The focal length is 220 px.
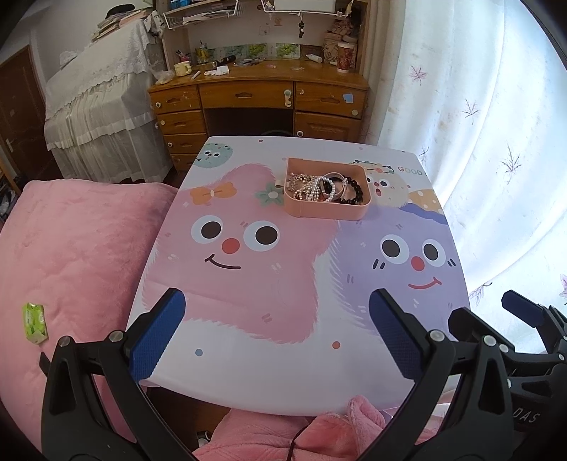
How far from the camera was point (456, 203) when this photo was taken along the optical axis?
39.3 centimetres

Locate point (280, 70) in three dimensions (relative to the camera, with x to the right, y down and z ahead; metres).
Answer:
(-0.012, -0.807, 0.887)

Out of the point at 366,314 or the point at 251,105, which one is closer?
the point at 366,314

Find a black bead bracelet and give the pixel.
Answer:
[356,189]

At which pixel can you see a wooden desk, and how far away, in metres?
(258, 95), 0.910 metres

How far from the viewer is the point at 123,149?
3.666 feet

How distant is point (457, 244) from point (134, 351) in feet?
1.887

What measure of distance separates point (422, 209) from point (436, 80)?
41.3 cm

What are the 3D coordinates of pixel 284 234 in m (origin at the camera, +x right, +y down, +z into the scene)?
(0.001, 0.007, 0.418)

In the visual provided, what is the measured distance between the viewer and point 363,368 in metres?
0.276

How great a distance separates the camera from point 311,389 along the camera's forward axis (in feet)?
0.859

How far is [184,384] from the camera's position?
0.256m

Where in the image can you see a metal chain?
(296, 178)

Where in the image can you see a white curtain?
[497, 141]

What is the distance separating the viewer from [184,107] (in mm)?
984

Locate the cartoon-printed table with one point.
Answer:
(283,361)

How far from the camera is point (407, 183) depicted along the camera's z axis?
19.97 inches

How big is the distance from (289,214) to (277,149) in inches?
9.18

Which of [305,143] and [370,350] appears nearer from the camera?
[370,350]

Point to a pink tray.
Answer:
(327, 209)

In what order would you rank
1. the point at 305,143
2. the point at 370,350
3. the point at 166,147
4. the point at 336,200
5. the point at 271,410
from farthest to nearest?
the point at 166,147
the point at 305,143
the point at 336,200
the point at 370,350
the point at 271,410

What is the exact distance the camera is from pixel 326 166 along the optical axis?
482mm

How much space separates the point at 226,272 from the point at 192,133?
1.102 meters
